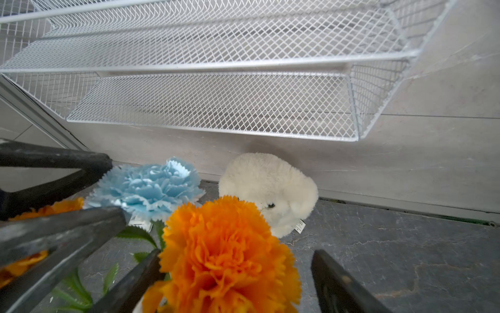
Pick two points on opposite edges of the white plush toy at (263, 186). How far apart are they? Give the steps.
Real span ≈ 13.9 cm
Endpoints: (230, 162), (306, 217)
Apparent span = √((306 - 230)² + (217 - 162)²) = 94 px
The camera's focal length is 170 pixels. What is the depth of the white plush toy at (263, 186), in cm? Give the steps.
Depth = focal length × real span / apparent span = 170 × 13.9 / 94 = 25.1 cm
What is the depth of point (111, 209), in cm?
9.6
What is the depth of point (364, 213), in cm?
40.7
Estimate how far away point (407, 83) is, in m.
0.233
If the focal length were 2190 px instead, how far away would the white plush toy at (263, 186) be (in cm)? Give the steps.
Depth = focal length × real span / apparent span = 2190 × 13.9 / 94 = 323.8 cm
